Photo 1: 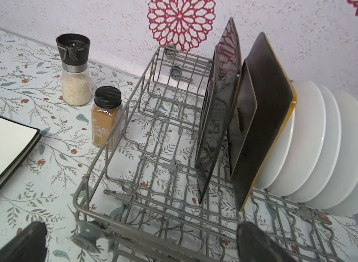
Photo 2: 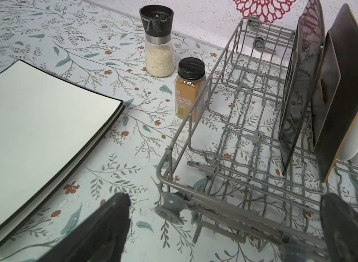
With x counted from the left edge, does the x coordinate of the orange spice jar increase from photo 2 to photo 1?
No
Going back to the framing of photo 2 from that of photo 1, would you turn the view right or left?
Left
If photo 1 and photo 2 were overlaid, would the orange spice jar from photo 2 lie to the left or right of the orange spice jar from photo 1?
Right
